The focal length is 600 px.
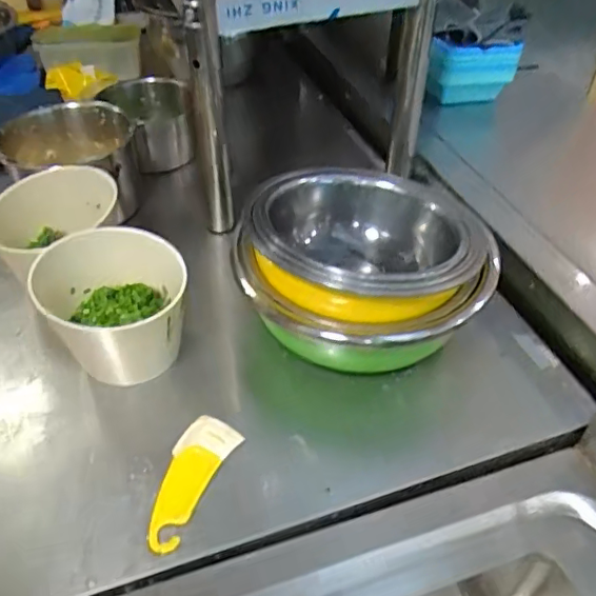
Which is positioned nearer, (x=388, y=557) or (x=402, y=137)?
(x=388, y=557)

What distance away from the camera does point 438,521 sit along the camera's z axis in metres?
0.521

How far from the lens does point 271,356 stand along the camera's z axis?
63.5cm

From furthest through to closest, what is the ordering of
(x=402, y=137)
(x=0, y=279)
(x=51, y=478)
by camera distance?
(x=402, y=137) > (x=0, y=279) > (x=51, y=478)

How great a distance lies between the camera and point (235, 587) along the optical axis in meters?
0.479

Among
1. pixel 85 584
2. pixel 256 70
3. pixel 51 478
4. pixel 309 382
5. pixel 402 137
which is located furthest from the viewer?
pixel 256 70

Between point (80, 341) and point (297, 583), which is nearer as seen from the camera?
point (297, 583)

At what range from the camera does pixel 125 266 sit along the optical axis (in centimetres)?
63.3

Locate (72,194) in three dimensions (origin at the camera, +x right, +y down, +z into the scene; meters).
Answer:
(-0.265, -0.122, 0.698)

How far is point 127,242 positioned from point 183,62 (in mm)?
563

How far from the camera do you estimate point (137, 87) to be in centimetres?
91.1

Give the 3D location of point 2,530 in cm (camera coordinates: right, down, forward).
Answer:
(-24.8, 19.5, 50.0)

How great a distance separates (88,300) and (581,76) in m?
1.098

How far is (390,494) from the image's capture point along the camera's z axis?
1.750 feet

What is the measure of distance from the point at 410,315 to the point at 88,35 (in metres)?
0.791

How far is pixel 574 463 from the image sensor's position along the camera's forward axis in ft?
1.857

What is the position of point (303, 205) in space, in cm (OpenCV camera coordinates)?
(0.7, -10.7, 68.8)

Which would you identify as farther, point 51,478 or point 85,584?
point 51,478

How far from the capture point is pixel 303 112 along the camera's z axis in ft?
3.918

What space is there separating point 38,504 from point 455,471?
0.370m

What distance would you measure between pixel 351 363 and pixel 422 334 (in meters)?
0.095

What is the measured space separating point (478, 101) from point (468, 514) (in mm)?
692

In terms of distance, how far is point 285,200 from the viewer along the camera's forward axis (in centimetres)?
68.8
